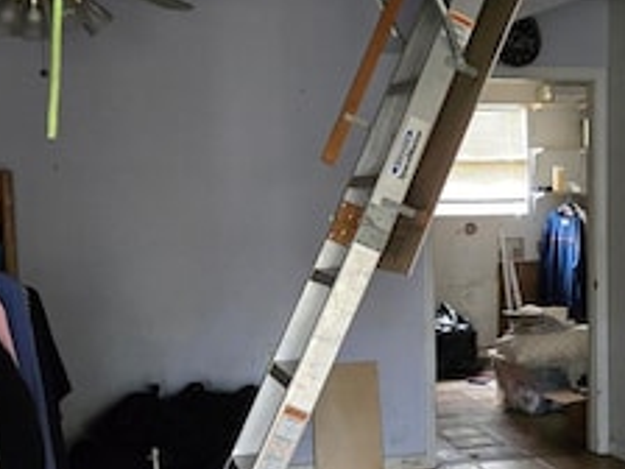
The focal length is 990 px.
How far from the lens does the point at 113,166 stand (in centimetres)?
448

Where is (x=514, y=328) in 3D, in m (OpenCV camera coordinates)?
(1.43, 0.66, 6.81)

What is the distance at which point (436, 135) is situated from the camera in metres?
2.27

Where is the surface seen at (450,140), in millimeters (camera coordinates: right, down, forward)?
(322, -216, 2265)

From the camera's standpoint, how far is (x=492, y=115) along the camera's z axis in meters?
7.87

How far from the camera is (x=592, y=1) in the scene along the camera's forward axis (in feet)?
15.9

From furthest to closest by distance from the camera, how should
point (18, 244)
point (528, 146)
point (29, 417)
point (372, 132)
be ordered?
point (528, 146)
point (18, 244)
point (372, 132)
point (29, 417)

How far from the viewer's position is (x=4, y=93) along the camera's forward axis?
437cm

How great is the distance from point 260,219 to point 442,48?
251 centimetres

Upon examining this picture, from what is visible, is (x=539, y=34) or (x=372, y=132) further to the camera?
(x=539, y=34)

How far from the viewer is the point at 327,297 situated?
2.36m

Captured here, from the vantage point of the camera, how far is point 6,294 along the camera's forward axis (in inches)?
102

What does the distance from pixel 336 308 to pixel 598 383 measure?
3.07 m

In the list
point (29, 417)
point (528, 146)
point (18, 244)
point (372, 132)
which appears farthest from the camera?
point (528, 146)

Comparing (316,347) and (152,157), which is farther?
(152,157)

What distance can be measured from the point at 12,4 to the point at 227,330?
196cm

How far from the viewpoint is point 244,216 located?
461 centimetres

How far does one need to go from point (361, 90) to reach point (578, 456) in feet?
10.0

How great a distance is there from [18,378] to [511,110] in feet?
20.6

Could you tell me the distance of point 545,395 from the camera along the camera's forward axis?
5.91 metres

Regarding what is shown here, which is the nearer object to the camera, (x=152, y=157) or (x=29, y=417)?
(x=29, y=417)

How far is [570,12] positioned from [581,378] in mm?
2340

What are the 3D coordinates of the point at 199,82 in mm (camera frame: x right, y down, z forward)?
(-489, -677, 4530)
